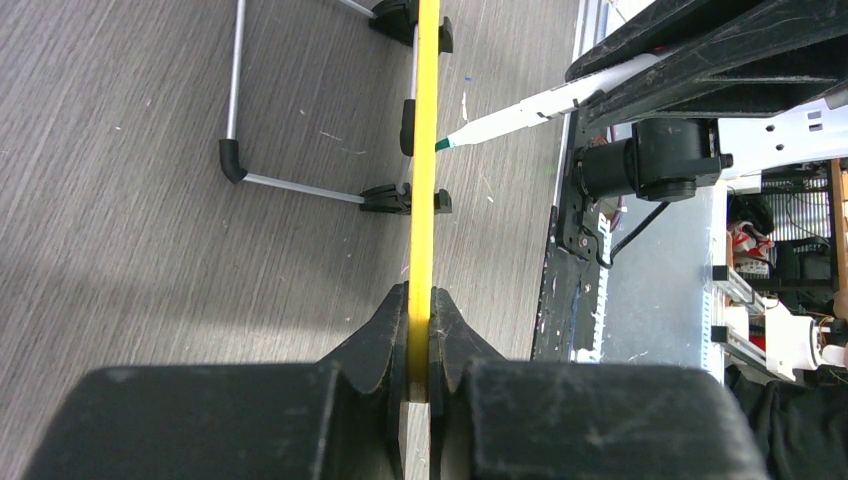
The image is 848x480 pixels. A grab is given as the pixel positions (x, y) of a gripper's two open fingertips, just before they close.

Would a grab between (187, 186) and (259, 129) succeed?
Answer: Yes

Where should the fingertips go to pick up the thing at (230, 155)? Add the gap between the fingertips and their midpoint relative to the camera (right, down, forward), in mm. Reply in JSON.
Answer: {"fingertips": [[190, 172], [266, 151]], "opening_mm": 48, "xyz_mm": [-116, -49, 258]}

